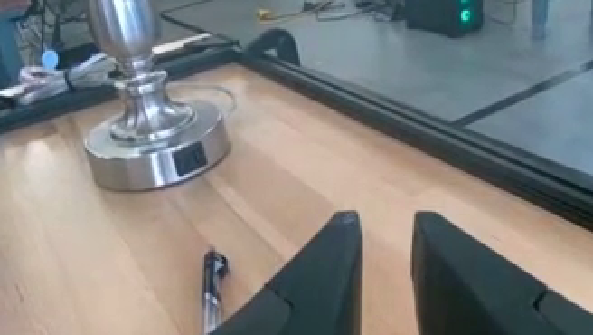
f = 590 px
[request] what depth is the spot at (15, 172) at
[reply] 57.2 cm from the camera.
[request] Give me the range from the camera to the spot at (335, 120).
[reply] Roughly 56.5 cm from the viewpoint.
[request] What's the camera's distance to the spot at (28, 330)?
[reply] 36.4 cm.
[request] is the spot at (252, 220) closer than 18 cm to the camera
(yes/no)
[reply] no
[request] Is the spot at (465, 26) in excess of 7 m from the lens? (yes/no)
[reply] no
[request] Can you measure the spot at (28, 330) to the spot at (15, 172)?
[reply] It comes to 25.1 cm.
